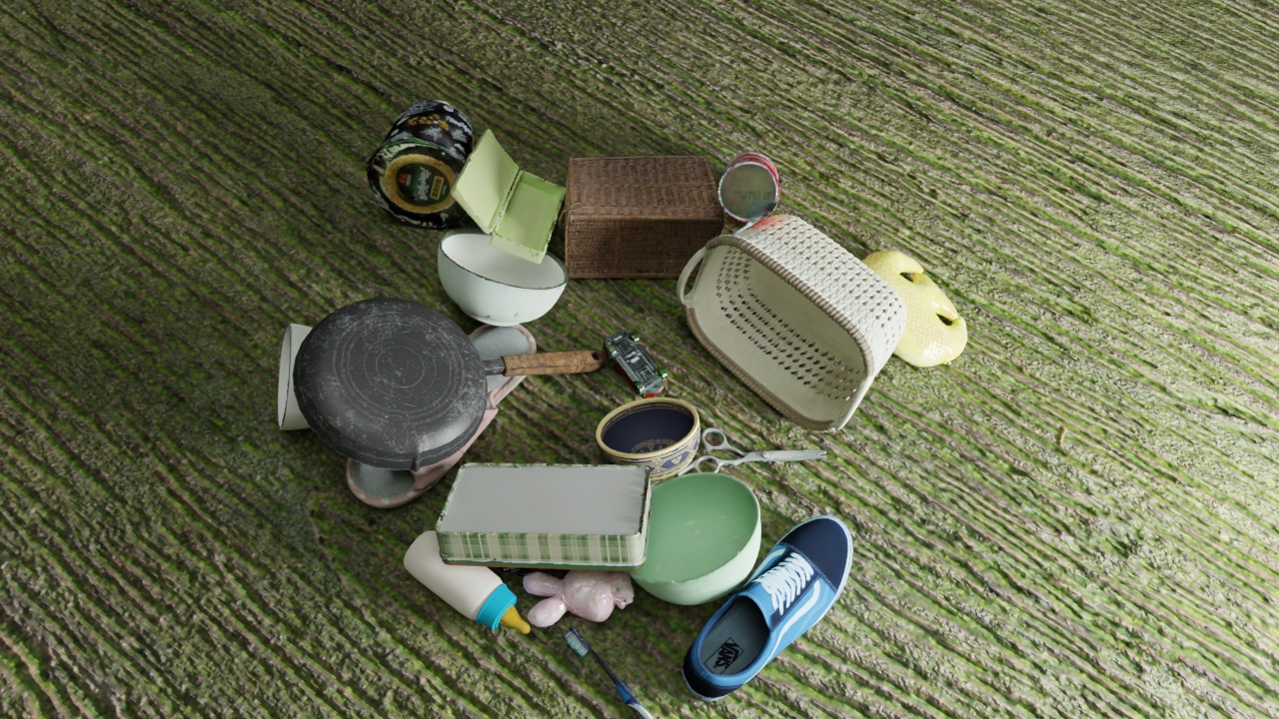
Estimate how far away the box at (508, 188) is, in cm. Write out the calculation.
Edges: (464, 165), (552, 233)
Physical size: about 13.6 cm
Size in the image = sqrt((552 - 464)^2 + (233 - 165)^2) = 111 px
Focal length: about 920 px
Depth = focal length * physical size / size in the image = 920 * 13.6 / 111 = 112.7 cm
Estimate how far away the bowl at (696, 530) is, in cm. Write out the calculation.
Edges: (695, 472), (695, 604)
Physical size: about 13.5 cm
Size in the image = 604 - 472 = 132 px
Depth = focal length * physical size / size in the image = 920 * 13.5 / 132 = 94.1 cm
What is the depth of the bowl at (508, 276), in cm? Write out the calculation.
Edges: (436, 253), (561, 294)
Physical size: about 15.5 cm
Size in the image = sqrt((561 - 436)^2 + (294 - 253)^2) = 132 px
Depth = focal length * physical size / size in the image = 920 * 15.5 / 132 = 108.0 cm
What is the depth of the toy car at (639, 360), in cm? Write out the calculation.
Edges: (612, 334), (661, 393)
Physical size: about 9.0 cm
Size in the image = sqrt((661 - 612)^2 + (393 - 334)^2) = 77 px
Depth = focal length * physical size / size in the image = 920 * 9.0 / 77 = 107.5 cm
